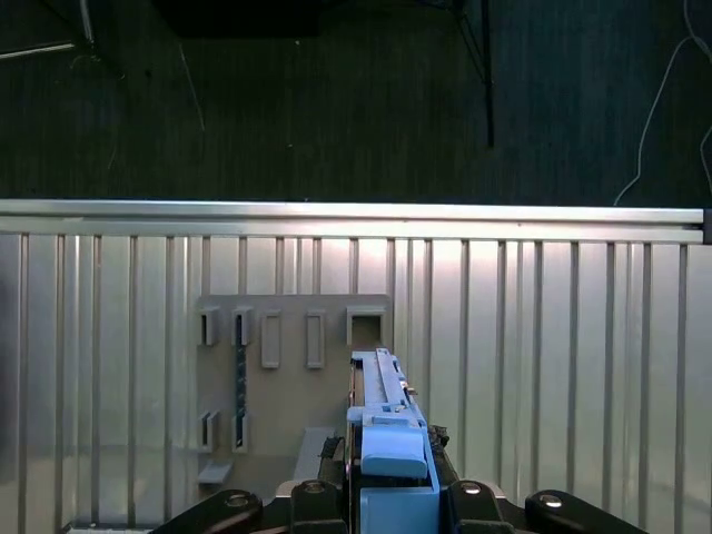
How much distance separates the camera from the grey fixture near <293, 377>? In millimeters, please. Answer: ~462 mm
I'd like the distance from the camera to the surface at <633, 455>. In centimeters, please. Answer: ~47.5 cm
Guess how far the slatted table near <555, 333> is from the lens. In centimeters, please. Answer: ~47.5 cm
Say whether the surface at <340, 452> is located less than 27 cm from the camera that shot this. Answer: yes
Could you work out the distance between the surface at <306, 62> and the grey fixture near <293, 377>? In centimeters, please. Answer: ~112.1 cm
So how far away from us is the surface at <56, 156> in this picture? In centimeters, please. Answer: ~130.1 cm
